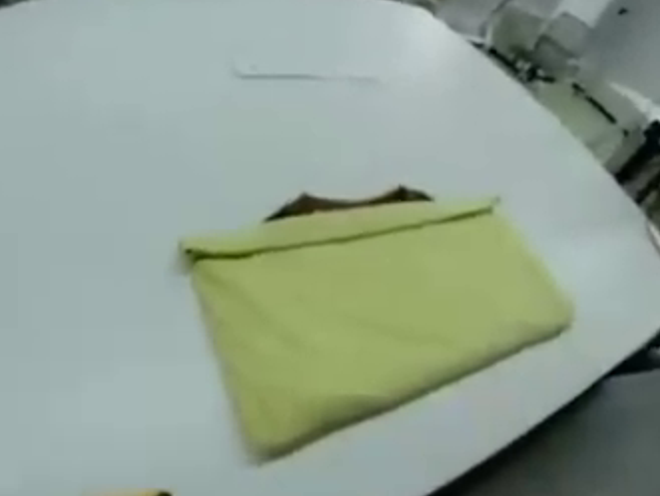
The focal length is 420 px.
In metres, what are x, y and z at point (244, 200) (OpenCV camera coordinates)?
(-0.085, -0.048, 0.411)

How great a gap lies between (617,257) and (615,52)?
482.6cm

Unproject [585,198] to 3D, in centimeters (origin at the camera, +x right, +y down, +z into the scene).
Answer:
(44.0, -10.4, 64.7)

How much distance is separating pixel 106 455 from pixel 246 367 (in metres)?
0.119

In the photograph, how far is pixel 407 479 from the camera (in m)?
0.263

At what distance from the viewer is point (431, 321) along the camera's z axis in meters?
0.354

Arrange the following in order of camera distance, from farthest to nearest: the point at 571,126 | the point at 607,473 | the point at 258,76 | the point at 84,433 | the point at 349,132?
the point at 571,126 > the point at 258,76 > the point at 349,132 > the point at 607,473 > the point at 84,433

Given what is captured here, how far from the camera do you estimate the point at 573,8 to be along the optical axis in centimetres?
328.2

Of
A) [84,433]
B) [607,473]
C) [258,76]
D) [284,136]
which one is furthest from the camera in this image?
[258,76]

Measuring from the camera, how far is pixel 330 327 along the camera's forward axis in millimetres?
326

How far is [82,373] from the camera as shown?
0.258m

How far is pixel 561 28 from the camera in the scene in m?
2.997

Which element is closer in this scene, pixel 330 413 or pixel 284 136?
pixel 330 413

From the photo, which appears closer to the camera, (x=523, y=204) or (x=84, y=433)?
(x=84, y=433)

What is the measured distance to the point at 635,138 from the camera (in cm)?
187.5

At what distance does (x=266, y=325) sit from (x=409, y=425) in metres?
0.132

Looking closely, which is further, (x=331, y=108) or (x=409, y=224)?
(x=331, y=108)

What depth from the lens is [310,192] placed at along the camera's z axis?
442mm

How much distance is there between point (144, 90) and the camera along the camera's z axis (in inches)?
19.98

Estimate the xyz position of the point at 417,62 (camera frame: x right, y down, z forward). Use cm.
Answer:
(16.4, -39.6, 81.9)

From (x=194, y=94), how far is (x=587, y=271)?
0.579 meters

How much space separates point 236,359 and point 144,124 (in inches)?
12.70

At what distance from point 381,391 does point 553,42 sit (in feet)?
12.290
